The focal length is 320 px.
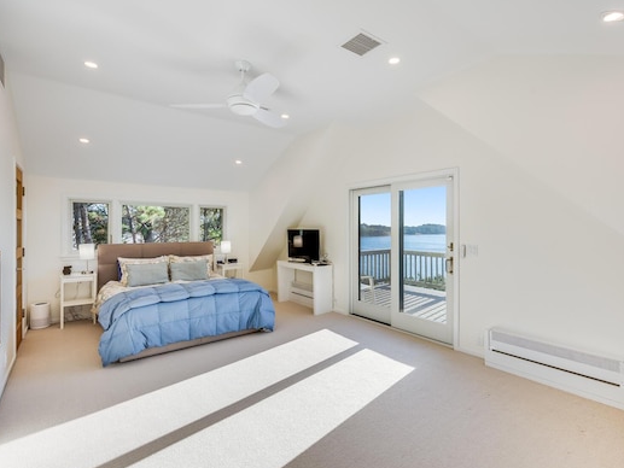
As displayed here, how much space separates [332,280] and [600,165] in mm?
3929

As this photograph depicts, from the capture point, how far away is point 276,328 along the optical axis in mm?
4569

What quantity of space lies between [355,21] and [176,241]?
16.8 ft

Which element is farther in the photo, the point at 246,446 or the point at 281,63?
the point at 281,63

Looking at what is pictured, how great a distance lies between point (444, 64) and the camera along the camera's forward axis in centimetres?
281

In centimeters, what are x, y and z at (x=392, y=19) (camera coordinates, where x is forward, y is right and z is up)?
(220, 57, 150)

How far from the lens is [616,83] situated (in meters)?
2.14

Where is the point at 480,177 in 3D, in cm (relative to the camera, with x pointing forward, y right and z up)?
(339, 186, 61)

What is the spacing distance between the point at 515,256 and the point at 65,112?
5305 mm

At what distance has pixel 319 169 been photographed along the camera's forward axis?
5.27 meters

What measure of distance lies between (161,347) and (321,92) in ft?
11.1

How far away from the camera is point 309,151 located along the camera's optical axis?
16.5 ft

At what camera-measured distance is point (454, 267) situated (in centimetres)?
366

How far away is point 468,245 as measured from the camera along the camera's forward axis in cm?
351

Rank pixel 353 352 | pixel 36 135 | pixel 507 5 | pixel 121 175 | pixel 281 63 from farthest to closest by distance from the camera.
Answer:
pixel 121 175 → pixel 36 135 → pixel 353 352 → pixel 281 63 → pixel 507 5

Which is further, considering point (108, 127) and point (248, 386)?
point (108, 127)

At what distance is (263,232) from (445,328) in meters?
3.84

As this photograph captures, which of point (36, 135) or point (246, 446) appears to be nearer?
point (246, 446)

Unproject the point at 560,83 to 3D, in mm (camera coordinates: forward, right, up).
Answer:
(2354, 1937, 1168)

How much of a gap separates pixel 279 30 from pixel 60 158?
4059mm

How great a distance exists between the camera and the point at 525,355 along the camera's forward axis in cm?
288

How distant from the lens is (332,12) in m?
2.16

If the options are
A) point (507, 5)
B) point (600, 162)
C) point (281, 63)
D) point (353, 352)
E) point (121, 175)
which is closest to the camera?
point (507, 5)
